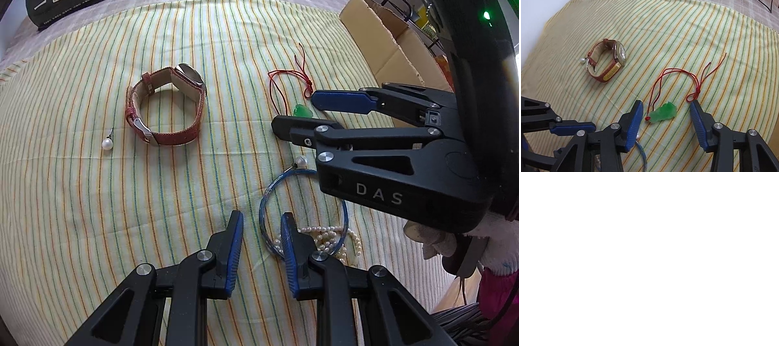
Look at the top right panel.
What depth would a depth sensor at the camera report for the green jade pendant near (663,112)? Tell me briefly.
The green jade pendant near (663,112) lies at roughly 12 cm from the camera.

